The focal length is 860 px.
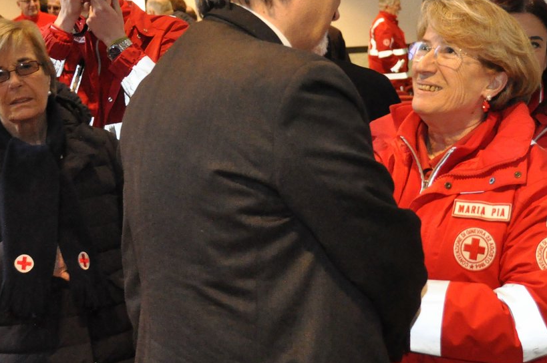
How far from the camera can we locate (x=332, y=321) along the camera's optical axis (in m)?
1.17

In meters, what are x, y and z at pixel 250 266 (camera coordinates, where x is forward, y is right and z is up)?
(1.17, -0.03, -0.12)

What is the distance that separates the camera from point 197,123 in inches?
46.7

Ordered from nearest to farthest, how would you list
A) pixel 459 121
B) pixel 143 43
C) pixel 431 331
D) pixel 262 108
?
pixel 262 108
pixel 431 331
pixel 459 121
pixel 143 43

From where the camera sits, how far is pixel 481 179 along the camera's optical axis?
1.65 meters

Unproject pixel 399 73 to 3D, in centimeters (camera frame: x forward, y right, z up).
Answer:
(1086, 160, 136)

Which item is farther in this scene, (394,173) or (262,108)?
(394,173)

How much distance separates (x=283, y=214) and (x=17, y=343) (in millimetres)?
1173

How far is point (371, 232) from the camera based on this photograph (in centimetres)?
116

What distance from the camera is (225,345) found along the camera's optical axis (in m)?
1.18

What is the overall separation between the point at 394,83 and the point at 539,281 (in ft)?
31.3

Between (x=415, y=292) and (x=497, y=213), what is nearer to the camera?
(x=415, y=292)

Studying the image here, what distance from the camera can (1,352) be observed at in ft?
6.91

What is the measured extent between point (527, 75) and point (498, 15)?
0.14 m

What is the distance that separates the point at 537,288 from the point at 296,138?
25.5 inches

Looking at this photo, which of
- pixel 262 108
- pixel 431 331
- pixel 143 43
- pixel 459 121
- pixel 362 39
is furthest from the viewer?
pixel 362 39

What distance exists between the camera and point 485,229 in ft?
5.30

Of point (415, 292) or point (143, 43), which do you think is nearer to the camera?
point (415, 292)

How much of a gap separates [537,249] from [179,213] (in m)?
0.72

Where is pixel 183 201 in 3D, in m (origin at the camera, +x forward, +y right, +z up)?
(1.19, -0.12, -0.03)

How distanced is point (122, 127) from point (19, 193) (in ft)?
2.72

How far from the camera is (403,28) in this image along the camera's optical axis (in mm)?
13818

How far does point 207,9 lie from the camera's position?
1359 mm
